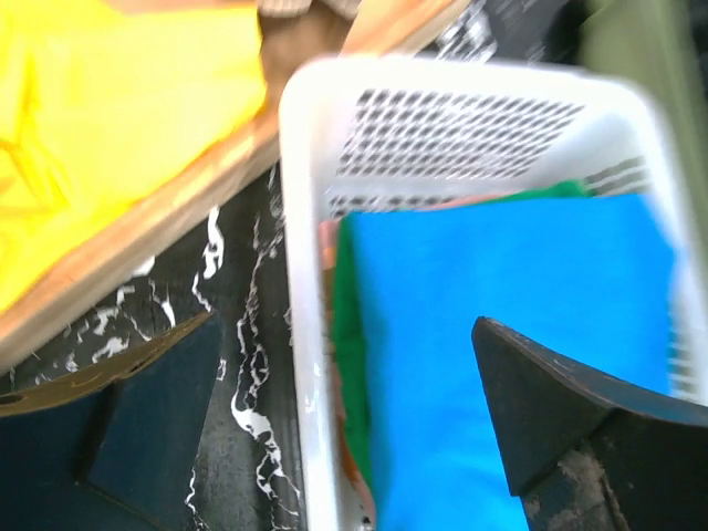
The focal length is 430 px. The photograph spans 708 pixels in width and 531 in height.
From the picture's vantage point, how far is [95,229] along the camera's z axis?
0.799ft

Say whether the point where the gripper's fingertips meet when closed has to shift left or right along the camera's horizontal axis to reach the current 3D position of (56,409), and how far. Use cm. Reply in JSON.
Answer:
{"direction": "left", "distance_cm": 4.4}

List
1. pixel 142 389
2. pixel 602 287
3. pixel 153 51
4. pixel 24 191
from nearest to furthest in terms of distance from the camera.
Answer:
1. pixel 142 389
2. pixel 24 191
3. pixel 153 51
4. pixel 602 287

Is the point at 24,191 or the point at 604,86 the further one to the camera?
the point at 604,86

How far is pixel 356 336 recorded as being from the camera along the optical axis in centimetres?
25.6

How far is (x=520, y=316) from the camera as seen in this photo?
0.250m

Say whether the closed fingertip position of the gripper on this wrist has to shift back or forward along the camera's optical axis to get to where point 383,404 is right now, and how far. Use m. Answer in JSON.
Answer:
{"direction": "forward", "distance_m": 0.074}

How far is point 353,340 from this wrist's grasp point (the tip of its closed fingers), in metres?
0.111

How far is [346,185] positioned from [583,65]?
265 millimetres

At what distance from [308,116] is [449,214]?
102 millimetres

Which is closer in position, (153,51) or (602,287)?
(153,51)

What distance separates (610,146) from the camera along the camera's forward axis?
1.081ft

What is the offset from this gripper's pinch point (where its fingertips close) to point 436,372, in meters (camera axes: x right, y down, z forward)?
(0.045, 0.035, 0.079)

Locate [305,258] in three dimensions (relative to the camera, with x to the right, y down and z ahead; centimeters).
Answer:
(-2.5, -0.6, 21.6)

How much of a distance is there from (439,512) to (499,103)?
0.258 meters

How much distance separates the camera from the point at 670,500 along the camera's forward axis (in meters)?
0.062

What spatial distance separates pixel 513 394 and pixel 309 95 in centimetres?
19.0

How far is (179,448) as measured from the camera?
0.365ft

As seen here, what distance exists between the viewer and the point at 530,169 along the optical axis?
36.8 centimetres

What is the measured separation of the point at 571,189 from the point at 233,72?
0.244m

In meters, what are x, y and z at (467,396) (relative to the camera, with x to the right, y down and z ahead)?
(0.059, 0.068, 0.229)

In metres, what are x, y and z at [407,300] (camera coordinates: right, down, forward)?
(0.029, 0.017, 0.238)

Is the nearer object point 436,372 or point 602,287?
point 436,372

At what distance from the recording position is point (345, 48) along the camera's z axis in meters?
0.321

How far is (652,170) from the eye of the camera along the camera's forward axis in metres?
0.298

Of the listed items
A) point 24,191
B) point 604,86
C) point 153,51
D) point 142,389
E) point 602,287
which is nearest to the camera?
point 142,389

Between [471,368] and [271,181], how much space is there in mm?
200
